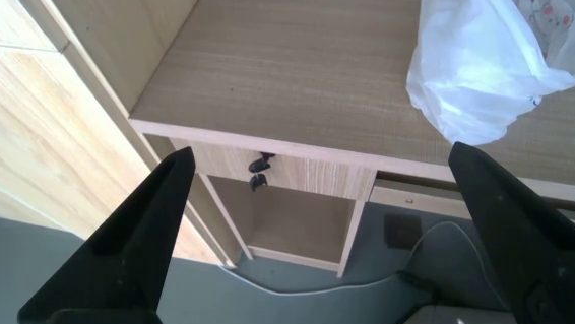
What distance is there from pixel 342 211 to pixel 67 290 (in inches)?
37.53

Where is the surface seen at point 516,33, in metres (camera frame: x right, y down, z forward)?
(0.200, -0.112, 0.286)

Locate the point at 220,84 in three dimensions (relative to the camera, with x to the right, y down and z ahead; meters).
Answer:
(-0.091, -0.105, 0.455)

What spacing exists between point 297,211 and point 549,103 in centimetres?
69.2

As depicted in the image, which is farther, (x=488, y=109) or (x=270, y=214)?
(x=270, y=214)

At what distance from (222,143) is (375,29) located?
29.0cm

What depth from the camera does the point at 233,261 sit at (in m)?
0.994

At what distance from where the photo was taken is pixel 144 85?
1.501 feet

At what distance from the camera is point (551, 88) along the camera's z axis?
0.304 meters

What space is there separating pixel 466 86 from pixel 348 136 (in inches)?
5.30

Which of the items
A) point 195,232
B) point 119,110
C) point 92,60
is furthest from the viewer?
point 195,232

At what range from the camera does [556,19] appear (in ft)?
1.053

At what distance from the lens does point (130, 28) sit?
16.21 inches

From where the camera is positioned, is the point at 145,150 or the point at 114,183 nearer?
the point at 145,150

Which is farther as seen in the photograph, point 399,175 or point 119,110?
point 399,175

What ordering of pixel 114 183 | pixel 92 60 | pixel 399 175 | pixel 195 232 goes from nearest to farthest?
pixel 92 60 < pixel 399 175 < pixel 114 183 < pixel 195 232

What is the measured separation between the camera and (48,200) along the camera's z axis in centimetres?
75.5

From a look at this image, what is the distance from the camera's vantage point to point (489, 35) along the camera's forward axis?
0.980 ft

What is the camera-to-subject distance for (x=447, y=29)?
0.330 metres

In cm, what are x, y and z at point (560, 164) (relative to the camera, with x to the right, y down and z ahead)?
(30.9, 0.2, 36.9)

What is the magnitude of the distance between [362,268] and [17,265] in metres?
1.132

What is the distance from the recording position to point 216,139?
42.5cm

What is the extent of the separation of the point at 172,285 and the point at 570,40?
3.562ft
